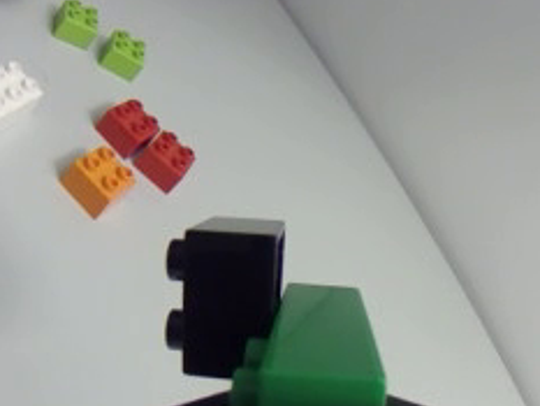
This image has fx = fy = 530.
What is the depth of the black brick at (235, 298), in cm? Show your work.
Actual size ≈ 2.0 cm
Opposite edges: (181, 298), (279, 298)
Size in pixels = 279 − 181 = 98 px
Distance from the camera = focal length × actual size / size in pixels = 530 × 2.0 / 98 = 10.8 cm
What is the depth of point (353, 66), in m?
0.815
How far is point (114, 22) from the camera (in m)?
0.416
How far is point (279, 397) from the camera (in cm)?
7.7
